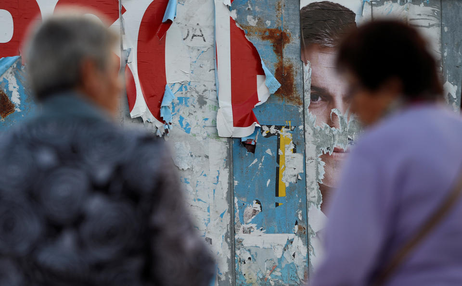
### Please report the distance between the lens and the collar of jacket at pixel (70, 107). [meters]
Approximately 1.64 m.

